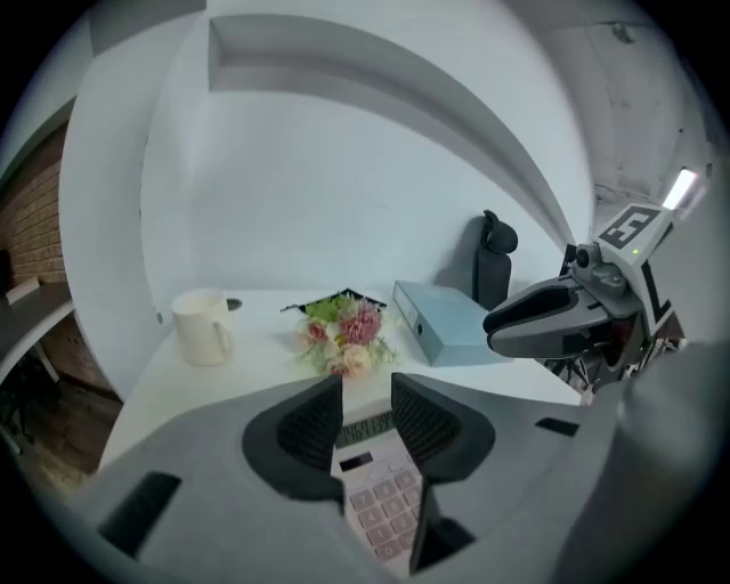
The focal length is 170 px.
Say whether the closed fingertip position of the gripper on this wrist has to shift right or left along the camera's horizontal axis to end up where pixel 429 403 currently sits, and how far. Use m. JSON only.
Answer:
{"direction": "right", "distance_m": 0.022}

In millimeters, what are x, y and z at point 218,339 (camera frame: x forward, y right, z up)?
(200, -211, -71)

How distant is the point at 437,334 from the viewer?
291mm

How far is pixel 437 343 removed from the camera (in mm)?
285

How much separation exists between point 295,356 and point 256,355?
67 millimetres

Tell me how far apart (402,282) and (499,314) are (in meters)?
0.393

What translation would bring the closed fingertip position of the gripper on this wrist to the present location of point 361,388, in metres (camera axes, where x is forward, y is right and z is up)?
(0.123, -0.013, -0.091)

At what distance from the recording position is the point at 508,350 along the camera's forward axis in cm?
11.4

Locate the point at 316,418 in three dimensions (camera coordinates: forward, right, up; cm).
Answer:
(7.9, -2.6, -6.9)

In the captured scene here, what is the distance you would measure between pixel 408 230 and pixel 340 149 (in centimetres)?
35.2

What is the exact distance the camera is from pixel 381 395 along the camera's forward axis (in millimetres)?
227

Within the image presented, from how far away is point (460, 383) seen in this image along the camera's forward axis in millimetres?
258

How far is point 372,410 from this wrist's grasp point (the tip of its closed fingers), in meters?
0.140

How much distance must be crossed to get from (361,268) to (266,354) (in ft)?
1.334

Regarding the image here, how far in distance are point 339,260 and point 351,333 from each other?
0.348 meters

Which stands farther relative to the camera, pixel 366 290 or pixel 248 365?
pixel 366 290

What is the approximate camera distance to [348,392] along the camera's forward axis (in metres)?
0.222

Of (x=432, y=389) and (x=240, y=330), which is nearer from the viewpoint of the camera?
(x=432, y=389)

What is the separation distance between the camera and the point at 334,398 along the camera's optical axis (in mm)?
97

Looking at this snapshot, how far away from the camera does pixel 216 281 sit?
428 millimetres

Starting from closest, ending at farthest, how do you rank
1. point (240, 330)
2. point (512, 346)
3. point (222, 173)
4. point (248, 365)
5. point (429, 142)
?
point (512, 346) → point (248, 365) → point (240, 330) → point (222, 173) → point (429, 142)

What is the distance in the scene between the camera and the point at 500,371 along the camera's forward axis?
0.941ft

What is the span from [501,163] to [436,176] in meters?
0.481

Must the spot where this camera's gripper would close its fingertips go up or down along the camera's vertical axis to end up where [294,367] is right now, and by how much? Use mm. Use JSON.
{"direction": "down", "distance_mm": 67}

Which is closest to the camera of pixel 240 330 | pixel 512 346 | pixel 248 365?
pixel 512 346

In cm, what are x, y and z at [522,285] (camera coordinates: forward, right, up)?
(108.1, 126.1, 4.0)

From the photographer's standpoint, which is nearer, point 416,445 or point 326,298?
point 416,445
